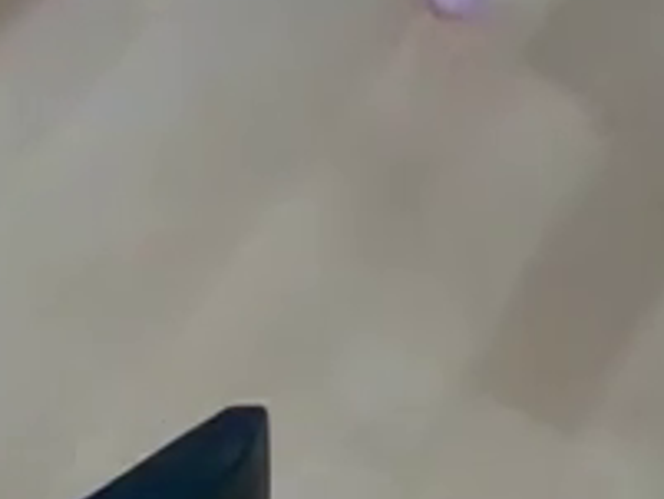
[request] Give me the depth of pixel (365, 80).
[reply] 43.2 cm
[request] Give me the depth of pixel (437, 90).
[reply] 42.8 cm
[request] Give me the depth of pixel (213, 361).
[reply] 37.5 cm
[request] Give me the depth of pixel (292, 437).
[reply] 36.0 cm
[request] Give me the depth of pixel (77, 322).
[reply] 38.4 cm
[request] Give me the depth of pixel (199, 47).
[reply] 44.4 cm
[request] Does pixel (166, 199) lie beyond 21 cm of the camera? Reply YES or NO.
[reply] YES
